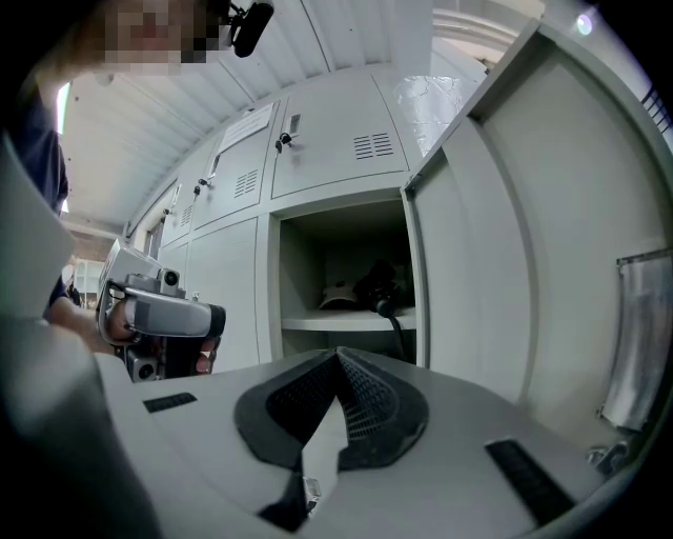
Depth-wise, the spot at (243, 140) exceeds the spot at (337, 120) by 0.085 m.
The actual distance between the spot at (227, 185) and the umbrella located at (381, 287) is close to 0.472 m.
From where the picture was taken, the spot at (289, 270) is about 0.361 m away.
